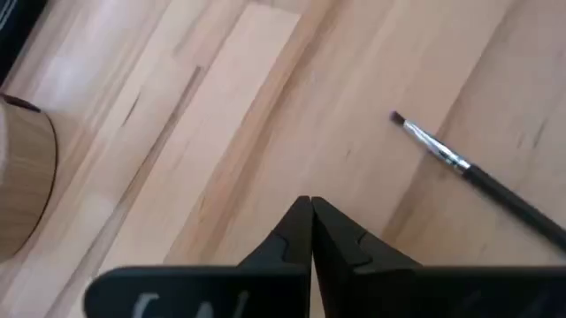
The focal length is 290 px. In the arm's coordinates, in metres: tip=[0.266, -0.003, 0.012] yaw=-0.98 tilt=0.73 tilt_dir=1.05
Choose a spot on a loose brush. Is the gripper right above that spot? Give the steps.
Loose brush: pixel (482, 180)
Where the gripper would land: (327, 217)
Offset right in the image ≈ 0.063 m
Offset up in the image ≈ 0.011 m
Image right, in the arm's axes = (cos(yaw), sin(yaw)) = (cos(-0.98), sin(-0.98)) = (0.557, -0.830)
Image up, in the arm's axes = (-sin(yaw), cos(yaw)) = (0.830, 0.557)
Move = offset right × image right + offset up × image up = 0.063 × (0.557, -0.830) + 0.011 × (0.830, 0.557) = (0.044, -0.046) m
New position = tip + move = (0.266, -0.003) + (0.044, -0.046) = (0.310, -0.049) m
Distance to move = √(0.044² + (-0.046)²) = 0.064 m
Lined up (within 0.02 m)? 0.064 ≥ 0.02, so no
